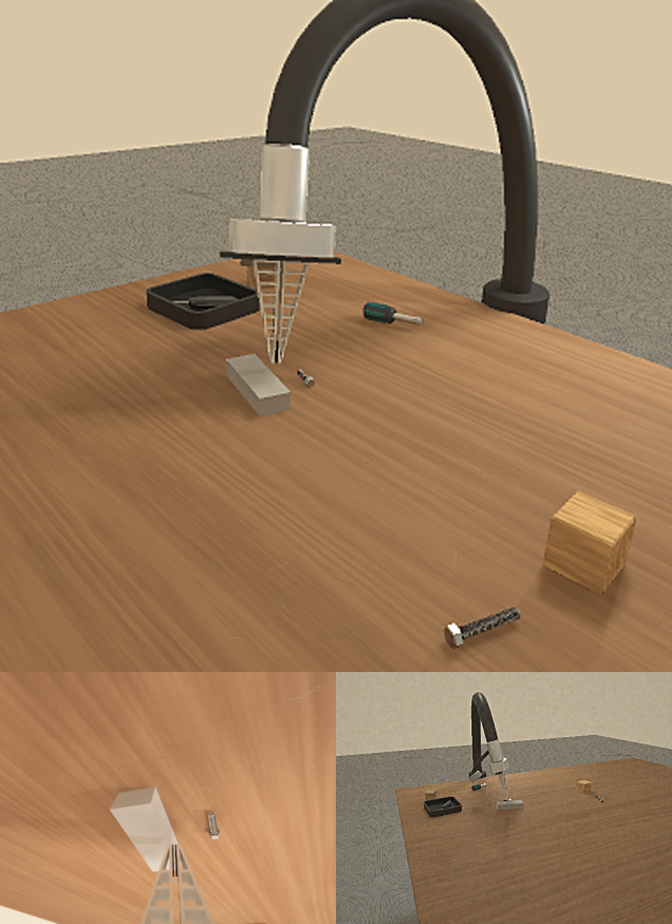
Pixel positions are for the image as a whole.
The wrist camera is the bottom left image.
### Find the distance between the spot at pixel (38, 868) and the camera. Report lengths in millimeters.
246 millimeters.

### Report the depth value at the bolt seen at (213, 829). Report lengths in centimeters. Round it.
13 centimeters.

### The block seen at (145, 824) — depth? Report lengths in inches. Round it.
5 inches.

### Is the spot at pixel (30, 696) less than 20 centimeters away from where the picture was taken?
Yes.

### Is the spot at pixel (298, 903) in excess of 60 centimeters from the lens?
No.

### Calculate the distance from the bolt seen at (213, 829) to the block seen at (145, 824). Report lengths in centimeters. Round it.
6 centimeters.

